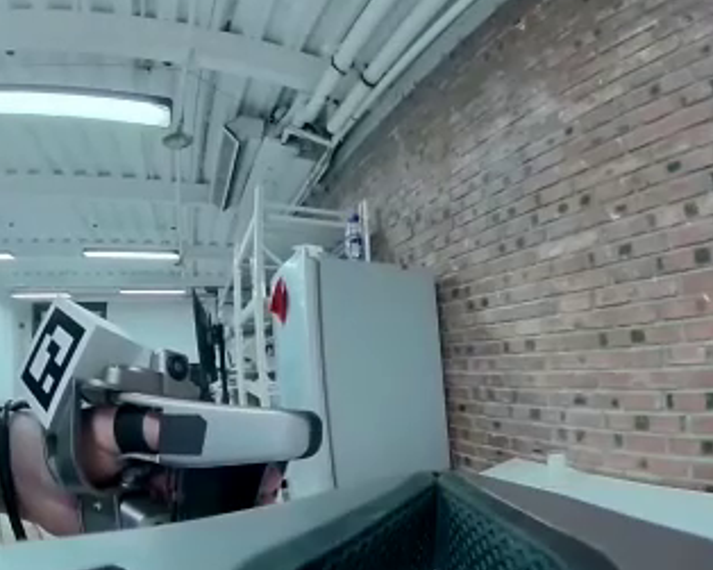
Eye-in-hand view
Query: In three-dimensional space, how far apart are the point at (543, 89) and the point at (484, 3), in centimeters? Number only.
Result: 60.3
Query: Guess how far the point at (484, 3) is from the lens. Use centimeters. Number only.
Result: 120.1
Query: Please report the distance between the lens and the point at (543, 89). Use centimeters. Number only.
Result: 98.9
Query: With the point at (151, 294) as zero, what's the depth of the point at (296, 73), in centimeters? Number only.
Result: -283.8
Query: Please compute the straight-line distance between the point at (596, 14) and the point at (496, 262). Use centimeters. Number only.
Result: 94.3
